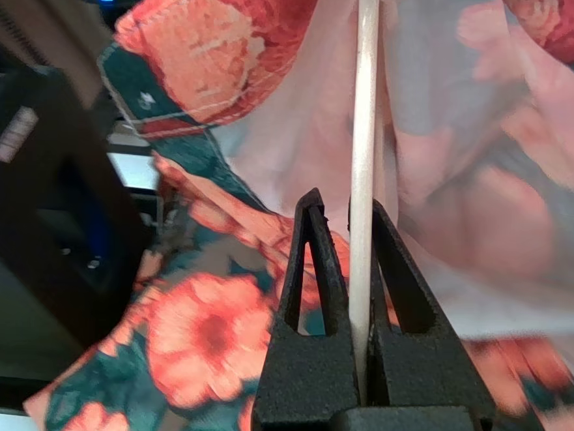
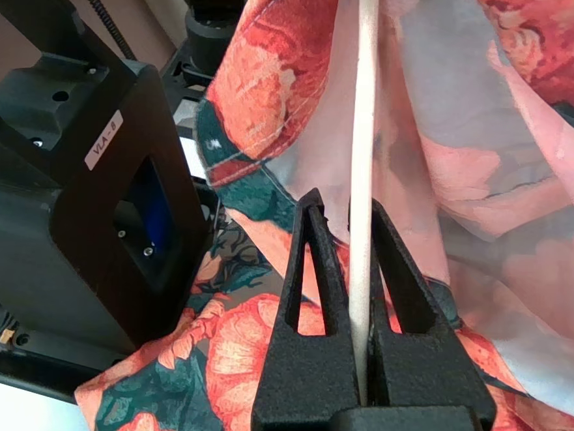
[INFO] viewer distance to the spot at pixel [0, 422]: 37 cm
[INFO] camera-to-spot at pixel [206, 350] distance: 31 cm
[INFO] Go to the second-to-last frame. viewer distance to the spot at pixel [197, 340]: 32 cm
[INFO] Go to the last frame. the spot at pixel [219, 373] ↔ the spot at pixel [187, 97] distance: 43 cm
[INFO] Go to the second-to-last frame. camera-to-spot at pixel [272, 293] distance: 33 cm
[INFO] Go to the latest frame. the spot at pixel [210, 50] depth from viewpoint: 58 cm
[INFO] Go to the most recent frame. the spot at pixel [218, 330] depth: 32 cm
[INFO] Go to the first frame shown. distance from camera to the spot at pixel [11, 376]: 40 cm
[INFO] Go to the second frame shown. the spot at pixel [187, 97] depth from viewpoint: 61 cm
